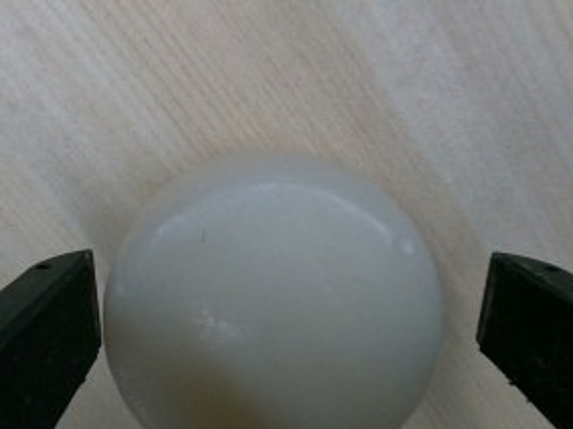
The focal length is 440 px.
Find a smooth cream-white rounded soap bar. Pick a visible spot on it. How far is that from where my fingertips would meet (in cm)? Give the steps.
Where the fingertips would meet: pixel (285, 268), depth ≈ 11.2 cm
Smooth cream-white rounded soap bar: pixel (276, 308), depth ≈ 7.7 cm
Forward = object depth - fingertip depth = 7.7 - 11.2 = -3.5 cm
Right of the fingertips ≈ -0.4 cm
Down from the fingertips ≈ 0.5 cm
Total distance = √(forward² + right² + down²) = √((-3.5)² + (-0.4)² + 0.5²) = 3.6 cm
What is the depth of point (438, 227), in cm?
11.2
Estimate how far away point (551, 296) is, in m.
0.073
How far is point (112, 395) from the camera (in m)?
0.122
